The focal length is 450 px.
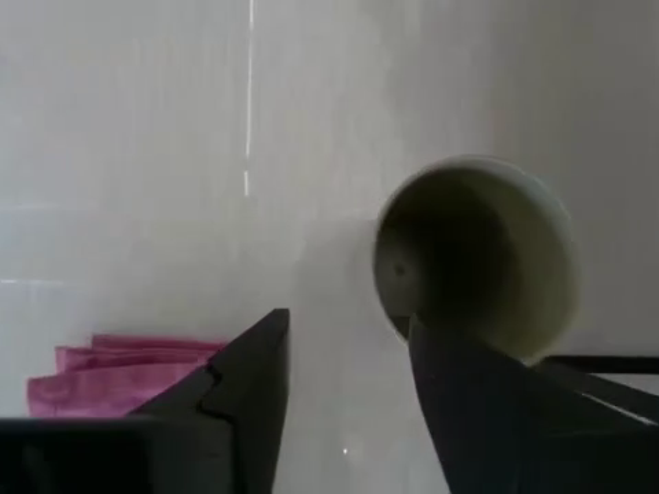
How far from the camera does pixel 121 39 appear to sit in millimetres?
292

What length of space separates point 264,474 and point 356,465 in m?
0.23

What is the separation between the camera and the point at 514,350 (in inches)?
6.49

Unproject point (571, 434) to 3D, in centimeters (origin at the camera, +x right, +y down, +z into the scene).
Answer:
(2.9, 2.3, 5.4)

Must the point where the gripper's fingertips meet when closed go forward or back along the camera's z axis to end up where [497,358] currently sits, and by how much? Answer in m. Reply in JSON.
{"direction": "back", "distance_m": 0.031}

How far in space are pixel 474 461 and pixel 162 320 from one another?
24.4cm

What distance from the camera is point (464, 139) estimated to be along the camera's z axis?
30.1cm

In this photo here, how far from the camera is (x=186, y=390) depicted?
6.4cm

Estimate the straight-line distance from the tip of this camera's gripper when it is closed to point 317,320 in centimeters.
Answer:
18.0

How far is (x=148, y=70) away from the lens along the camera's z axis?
11.50 inches

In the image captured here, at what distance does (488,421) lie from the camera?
0.07 m

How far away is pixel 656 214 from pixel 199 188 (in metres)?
0.31

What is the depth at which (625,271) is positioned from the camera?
0.30 meters

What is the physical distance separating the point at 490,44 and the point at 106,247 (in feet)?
0.96

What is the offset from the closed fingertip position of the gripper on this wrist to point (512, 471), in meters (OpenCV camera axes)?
(0.021, 0.012, -0.045)

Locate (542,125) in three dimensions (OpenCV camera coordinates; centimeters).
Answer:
(14.4, -8.2, 30.5)

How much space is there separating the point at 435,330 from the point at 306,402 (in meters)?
0.21

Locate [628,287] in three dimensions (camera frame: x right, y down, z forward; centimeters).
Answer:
(19.8, 2.7, 30.1)

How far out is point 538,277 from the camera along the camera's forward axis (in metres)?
0.17

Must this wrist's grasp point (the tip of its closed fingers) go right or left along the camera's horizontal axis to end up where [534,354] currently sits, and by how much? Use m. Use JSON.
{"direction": "right", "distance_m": 0.066}

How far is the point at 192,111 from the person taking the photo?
292 millimetres

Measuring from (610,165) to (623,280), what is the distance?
0.256 ft
